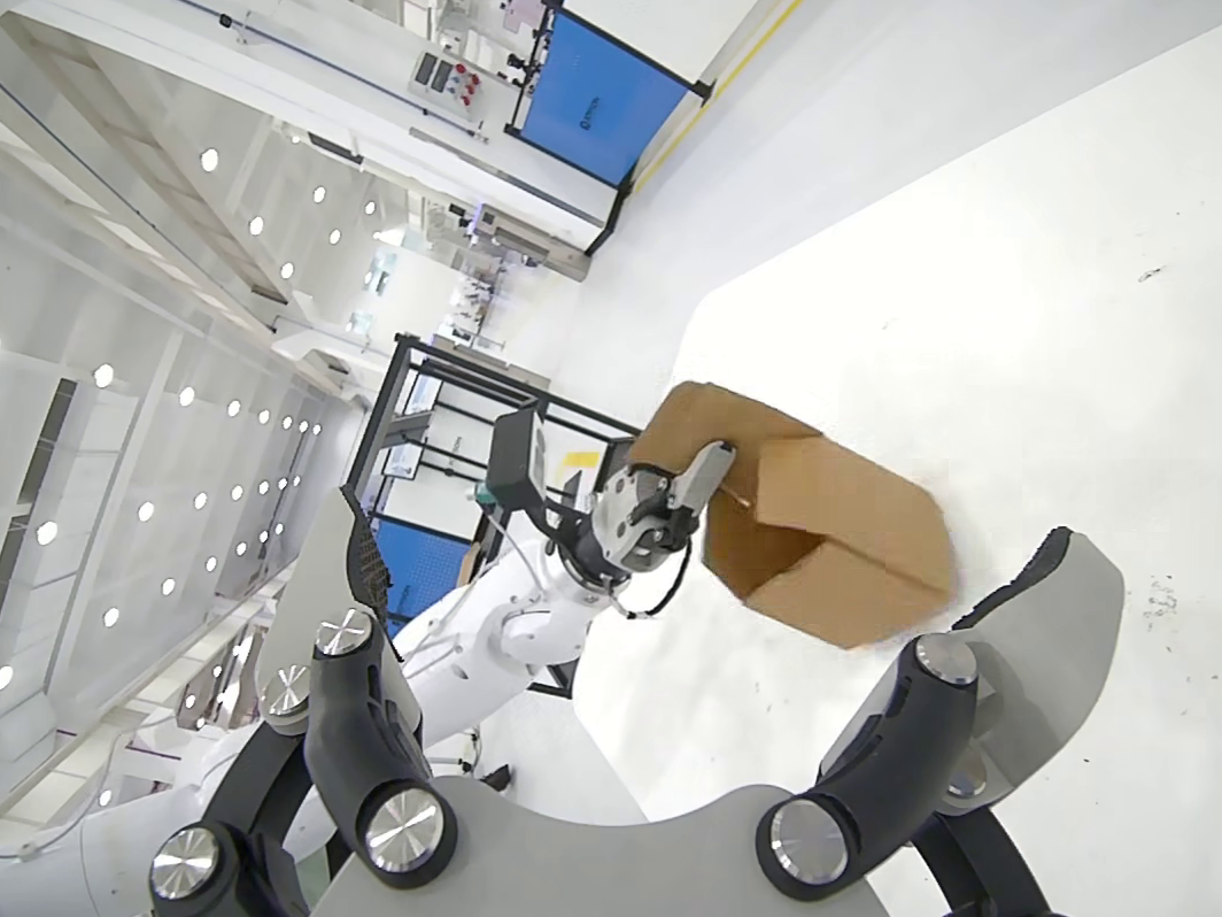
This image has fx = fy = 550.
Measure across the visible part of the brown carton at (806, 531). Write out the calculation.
True size ≈ 20.6 cm
Edge pixels: (638, 437), (942, 607)
Size in pixels = sqrt((942 - 638)^2 + (607 - 437)^2) = 348 px
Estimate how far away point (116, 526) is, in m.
4.541
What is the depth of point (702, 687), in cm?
50.4
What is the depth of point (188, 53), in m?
2.763
